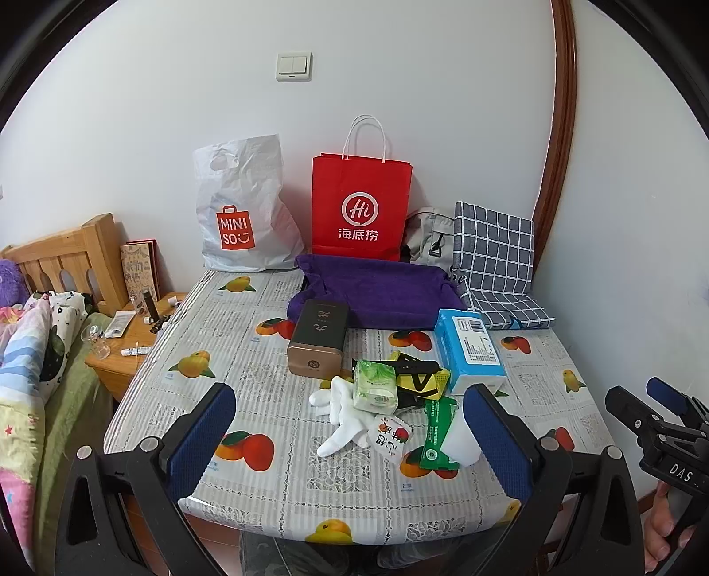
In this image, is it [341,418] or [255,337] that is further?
[255,337]

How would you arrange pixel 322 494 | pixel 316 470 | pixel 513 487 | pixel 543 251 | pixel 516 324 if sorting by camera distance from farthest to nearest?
1. pixel 543 251
2. pixel 516 324
3. pixel 316 470
4. pixel 322 494
5. pixel 513 487

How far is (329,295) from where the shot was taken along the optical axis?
1.856 ft

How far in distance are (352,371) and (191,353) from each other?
0.281 meters

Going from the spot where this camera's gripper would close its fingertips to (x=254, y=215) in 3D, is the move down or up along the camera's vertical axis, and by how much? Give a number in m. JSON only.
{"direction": "up", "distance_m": 0.226}

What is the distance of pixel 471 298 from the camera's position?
0.556 meters

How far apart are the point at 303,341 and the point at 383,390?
0.132m

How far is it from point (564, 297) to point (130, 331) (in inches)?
52.74

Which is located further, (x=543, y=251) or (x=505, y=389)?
(x=543, y=251)

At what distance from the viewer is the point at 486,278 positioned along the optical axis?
2.036 ft

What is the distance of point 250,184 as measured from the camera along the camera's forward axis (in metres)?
0.483

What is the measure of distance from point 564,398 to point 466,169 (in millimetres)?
636

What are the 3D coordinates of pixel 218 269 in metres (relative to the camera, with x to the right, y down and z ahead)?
(-0.330, -0.096, 0.621)

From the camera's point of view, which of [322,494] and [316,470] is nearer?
[322,494]

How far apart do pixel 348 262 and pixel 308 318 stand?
26.4cm

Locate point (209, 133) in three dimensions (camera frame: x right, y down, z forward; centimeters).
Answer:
(-38.4, -47.6, 55.8)

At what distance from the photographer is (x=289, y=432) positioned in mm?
331

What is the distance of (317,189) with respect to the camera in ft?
1.895

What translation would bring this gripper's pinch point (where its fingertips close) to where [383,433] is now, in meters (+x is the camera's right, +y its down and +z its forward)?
(0.042, 0.125, 0.189)

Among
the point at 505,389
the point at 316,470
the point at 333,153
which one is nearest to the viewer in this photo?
the point at 316,470

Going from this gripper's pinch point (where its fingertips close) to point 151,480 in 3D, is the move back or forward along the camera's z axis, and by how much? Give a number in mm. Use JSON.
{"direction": "back", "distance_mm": 83}

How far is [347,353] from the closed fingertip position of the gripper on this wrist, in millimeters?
333

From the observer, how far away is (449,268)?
66.6 cm

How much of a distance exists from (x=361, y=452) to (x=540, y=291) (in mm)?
807

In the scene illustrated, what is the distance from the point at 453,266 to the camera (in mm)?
605

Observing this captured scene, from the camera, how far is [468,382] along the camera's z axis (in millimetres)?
374

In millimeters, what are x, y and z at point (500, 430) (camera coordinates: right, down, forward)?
(52, 42, 76)
